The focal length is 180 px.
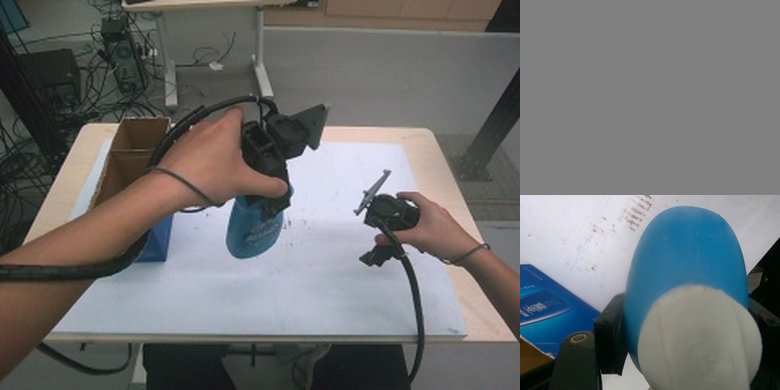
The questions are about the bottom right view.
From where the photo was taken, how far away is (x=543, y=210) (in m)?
0.377

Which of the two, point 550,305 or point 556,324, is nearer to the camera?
point 556,324

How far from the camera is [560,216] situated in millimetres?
372

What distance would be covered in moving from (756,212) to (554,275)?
42.5cm

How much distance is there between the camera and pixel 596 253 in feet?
1.220

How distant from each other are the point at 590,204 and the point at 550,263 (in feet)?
0.511

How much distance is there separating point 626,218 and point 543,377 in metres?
0.329

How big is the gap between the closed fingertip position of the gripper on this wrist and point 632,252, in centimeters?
26.5

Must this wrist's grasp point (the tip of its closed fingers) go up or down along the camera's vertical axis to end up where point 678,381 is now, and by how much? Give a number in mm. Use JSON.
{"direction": "down", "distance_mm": 19}

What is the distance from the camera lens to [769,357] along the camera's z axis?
0.232 ft

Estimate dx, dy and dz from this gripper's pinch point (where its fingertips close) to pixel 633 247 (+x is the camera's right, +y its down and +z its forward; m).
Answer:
(-0.051, -0.097, 0.242)

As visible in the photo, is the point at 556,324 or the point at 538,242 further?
the point at 538,242

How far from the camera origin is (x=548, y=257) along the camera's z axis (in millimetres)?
397

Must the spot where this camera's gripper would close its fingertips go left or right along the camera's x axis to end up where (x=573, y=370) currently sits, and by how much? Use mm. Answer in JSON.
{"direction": "left", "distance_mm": 42}

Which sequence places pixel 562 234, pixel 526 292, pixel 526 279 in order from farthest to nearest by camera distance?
pixel 562 234
pixel 526 279
pixel 526 292

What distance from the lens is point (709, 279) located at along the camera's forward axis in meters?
0.062

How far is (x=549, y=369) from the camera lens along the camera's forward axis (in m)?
0.067

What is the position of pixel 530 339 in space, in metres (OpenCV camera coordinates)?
(-0.162, 0.065, 0.249)

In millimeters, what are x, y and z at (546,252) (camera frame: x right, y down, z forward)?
(-223, -87, 395)

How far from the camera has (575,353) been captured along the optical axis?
0.207ft

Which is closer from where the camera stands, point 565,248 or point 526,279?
point 526,279

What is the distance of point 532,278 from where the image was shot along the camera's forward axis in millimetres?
367

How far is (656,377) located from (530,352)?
0.371m

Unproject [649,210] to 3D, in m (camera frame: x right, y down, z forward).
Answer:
(0.000, -0.156, 0.332)

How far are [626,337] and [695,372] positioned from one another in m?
0.040

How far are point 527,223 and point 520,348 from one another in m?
0.257

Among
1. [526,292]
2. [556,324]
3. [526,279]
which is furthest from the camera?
[526,279]
